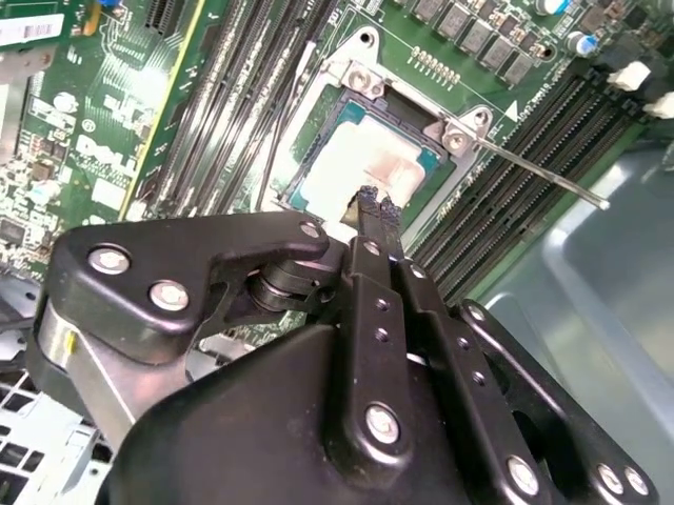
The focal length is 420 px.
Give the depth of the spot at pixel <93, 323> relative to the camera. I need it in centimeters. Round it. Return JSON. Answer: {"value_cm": 7}
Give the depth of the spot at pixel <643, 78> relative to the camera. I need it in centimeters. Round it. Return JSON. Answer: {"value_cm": 15}
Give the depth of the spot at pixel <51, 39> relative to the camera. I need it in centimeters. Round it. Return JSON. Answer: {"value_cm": 13}
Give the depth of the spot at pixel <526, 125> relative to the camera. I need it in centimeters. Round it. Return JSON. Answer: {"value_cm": 17}
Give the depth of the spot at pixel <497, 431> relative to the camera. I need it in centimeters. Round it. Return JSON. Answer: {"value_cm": 7}
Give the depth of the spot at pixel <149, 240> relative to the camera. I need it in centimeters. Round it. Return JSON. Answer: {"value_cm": 8}
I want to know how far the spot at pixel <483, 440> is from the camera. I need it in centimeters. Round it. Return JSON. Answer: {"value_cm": 7}
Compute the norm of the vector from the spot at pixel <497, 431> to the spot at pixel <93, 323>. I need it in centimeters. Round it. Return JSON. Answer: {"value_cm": 7}
